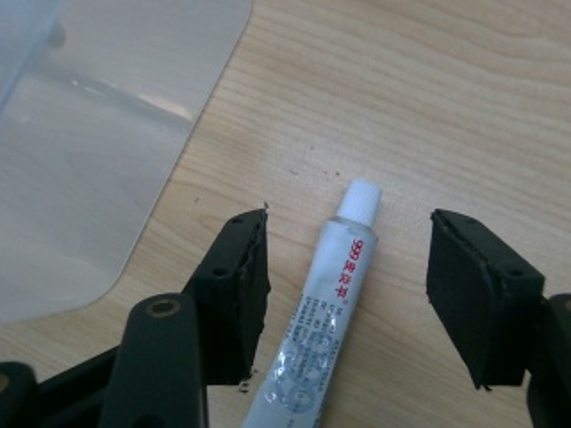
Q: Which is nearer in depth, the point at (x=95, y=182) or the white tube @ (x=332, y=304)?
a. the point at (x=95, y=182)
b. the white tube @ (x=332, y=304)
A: b. the white tube @ (x=332, y=304)
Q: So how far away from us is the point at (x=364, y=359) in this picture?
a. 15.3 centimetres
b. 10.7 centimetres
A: a. 15.3 centimetres
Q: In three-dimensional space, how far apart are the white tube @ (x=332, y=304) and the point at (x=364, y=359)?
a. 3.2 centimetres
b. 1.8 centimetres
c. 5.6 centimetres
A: a. 3.2 centimetres
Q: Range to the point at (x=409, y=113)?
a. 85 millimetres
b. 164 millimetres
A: b. 164 millimetres
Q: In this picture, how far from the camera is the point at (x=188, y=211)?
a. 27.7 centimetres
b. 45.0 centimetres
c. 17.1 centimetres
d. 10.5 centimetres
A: c. 17.1 centimetres
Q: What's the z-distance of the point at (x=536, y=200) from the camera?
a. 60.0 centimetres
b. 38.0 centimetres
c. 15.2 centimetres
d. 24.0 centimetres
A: c. 15.2 centimetres
